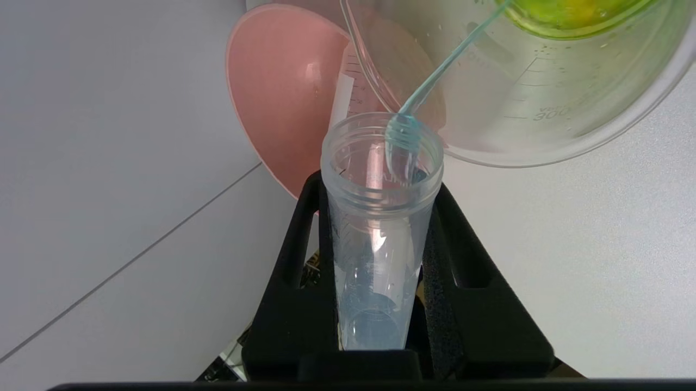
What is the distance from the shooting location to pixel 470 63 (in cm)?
19.8

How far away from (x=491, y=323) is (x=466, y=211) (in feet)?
0.730

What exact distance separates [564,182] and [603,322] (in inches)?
5.03

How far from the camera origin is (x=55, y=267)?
0.892ft

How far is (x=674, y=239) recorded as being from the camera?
0.192 m

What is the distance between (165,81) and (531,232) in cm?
29.4

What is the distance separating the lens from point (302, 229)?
10.0 centimetres

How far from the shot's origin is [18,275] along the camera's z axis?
251 millimetres

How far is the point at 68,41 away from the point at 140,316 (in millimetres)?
302

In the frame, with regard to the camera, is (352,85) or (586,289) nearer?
(352,85)

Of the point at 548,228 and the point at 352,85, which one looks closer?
the point at 352,85

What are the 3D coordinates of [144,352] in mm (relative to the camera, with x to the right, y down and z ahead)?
(-247, 196, 428)

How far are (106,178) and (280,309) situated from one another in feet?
0.853

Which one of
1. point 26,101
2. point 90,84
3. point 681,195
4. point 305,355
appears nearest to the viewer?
point 305,355

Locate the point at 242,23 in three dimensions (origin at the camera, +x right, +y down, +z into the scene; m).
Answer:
(-0.054, -0.089, 0.184)

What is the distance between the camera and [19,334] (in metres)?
0.275

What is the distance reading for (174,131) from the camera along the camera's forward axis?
297 mm

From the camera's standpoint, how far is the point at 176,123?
0.964 ft

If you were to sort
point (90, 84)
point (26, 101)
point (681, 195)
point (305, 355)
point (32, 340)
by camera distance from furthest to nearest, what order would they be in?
1. point (32, 340)
2. point (90, 84)
3. point (26, 101)
4. point (681, 195)
5. point (305, 355)

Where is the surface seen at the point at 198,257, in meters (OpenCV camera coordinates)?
(-0.177, 0.079, 0.424)

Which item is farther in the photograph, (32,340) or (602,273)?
(32,340)

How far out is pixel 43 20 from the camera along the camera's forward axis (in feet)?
0.612

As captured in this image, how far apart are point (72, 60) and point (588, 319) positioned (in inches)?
15.62
